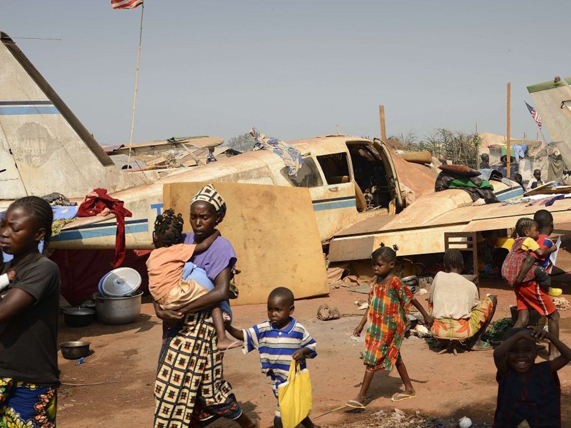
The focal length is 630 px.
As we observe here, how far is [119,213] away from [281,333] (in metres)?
5.87

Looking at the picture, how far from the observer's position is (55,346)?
128 inches

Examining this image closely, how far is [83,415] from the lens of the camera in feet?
19.2

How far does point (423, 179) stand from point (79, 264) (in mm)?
7655

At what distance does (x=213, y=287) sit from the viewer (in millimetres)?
4028

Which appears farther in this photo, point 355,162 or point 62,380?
point 355,162

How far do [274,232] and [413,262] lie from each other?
267 centimetres

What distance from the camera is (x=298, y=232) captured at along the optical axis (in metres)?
10.8

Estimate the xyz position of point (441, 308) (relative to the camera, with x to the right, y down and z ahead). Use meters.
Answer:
(1.75, 1.06, 7.05)

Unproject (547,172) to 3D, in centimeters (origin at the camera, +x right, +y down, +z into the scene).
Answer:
(1187, -187, 2829)

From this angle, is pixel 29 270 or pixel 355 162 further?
pixel 355 162

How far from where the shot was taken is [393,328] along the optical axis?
215 inches

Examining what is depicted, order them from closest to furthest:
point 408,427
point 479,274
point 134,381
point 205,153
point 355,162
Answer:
point 408,427
point 134,381
point 479,274
point 355,162
point 205,153

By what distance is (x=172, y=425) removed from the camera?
157 inches

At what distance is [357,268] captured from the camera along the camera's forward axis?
1159cm

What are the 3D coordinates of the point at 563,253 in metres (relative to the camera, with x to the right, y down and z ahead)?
(5.85, 0.83, 13.17)

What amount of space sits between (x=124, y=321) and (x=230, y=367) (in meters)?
2.69

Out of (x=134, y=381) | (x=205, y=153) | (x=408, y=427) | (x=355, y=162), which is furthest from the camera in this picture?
(x=205, y=153)

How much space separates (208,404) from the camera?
4.12m

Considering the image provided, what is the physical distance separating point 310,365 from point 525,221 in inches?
109

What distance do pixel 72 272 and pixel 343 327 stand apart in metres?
4.62

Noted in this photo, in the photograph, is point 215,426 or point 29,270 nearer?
point 29,270

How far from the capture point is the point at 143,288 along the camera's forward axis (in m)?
11.3
